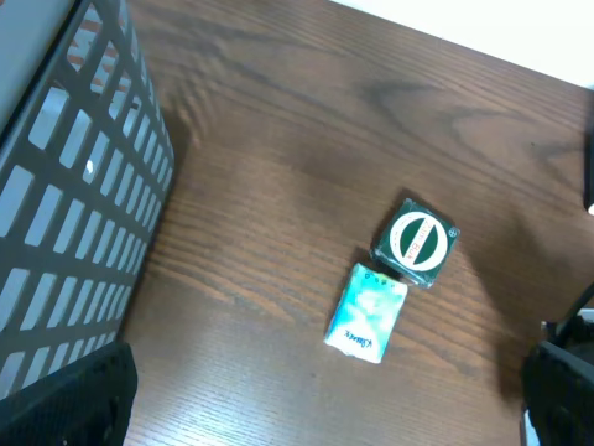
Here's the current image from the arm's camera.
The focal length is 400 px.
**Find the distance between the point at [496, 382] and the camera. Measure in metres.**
0.368 metres

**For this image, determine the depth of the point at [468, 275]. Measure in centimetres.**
39.1 centimetres

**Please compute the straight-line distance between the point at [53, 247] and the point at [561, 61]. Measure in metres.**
0.506 metres

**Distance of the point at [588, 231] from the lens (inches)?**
16.0 inches

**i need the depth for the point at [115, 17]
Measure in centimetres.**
19.8 centimetres

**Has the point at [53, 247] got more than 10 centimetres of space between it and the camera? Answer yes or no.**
yes

